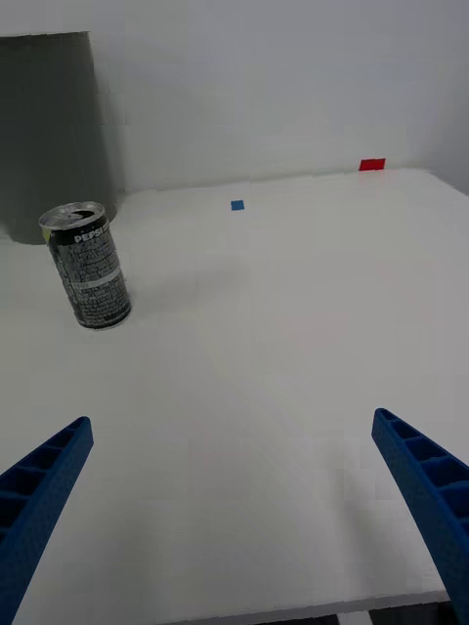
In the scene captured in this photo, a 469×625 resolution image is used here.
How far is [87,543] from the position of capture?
0.20 m

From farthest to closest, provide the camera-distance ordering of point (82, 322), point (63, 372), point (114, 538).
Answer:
point (82, 322)
point (63, 372)
point (114, 538)

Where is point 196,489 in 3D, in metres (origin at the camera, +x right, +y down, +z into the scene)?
(-0.020, 0.102, 0.224)

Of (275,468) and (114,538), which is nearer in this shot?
(114,538)

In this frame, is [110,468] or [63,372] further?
[63,372]

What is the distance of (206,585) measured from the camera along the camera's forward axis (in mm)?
184

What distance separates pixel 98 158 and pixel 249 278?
280 millimetres

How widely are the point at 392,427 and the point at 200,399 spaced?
16.6 centimetres

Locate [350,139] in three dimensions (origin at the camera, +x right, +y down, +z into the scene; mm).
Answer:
(201, -297, 641)

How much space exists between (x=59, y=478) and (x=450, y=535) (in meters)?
0.10

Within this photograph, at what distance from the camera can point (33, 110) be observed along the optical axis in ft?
1.38

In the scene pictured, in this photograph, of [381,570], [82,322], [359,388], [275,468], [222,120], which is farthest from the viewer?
[222,120]

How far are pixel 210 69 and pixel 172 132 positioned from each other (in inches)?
4.19

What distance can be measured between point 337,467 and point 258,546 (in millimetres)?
66

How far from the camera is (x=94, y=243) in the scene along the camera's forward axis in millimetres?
308

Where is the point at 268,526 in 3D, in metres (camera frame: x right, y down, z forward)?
(0.020, 0.113, 0.204)

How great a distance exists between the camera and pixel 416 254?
427mm

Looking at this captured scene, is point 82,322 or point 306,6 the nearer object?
point 82,322

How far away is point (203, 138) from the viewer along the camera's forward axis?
0.62 meters

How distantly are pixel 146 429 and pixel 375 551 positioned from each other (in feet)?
0.50

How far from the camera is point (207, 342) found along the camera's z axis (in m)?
0.33

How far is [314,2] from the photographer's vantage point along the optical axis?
1.726ft

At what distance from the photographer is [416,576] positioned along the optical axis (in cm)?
18.0
